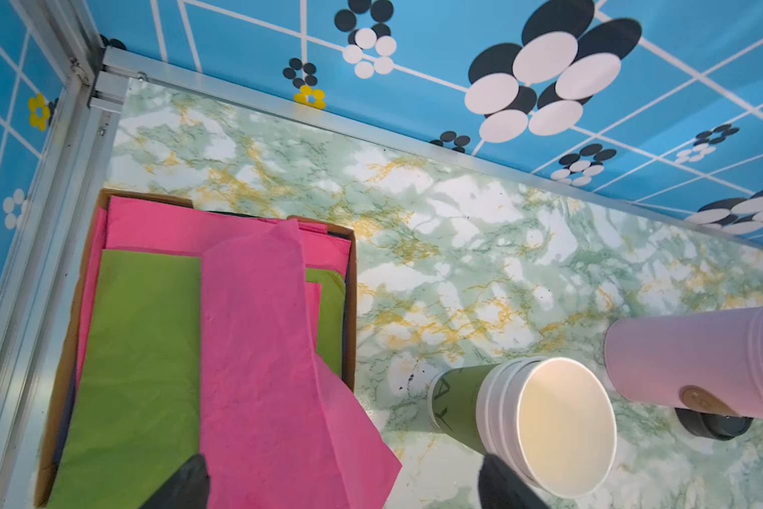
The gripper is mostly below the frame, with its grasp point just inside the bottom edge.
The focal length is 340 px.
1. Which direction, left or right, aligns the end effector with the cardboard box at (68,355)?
left
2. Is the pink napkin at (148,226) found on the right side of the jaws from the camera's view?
no
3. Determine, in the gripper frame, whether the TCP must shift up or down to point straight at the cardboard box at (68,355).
down
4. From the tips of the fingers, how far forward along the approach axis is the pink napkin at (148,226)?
approx. 19.9cm
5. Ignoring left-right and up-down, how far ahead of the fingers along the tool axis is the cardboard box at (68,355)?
approx. 12.7cm
